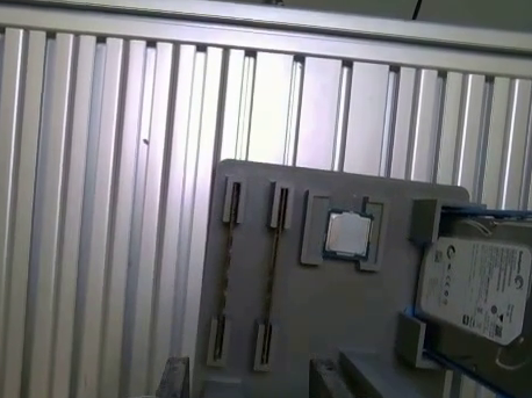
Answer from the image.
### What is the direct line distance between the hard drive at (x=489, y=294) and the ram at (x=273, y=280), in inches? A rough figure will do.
6 in

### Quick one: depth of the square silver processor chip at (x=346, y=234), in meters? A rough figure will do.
0.35 m

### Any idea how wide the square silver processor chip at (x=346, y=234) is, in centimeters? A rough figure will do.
3 cm

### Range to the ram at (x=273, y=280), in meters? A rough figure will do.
0.36 m

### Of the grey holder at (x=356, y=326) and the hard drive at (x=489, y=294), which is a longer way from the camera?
the grey holder

